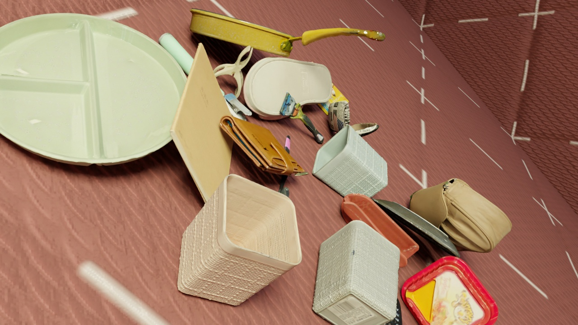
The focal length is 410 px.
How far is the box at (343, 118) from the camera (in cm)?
84.4
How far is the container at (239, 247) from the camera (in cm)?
44.2
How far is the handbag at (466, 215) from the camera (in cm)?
79.5
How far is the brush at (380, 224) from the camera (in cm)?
69.6
